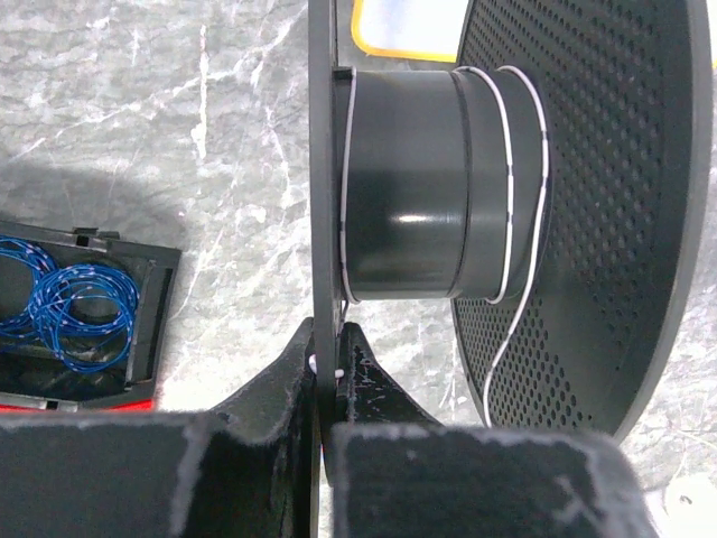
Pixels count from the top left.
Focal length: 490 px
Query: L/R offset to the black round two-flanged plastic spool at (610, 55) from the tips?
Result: Right 0.065 metres.
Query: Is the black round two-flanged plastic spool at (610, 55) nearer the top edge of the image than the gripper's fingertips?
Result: Yes.
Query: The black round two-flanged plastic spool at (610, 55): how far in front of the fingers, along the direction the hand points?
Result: 0.029 metres.
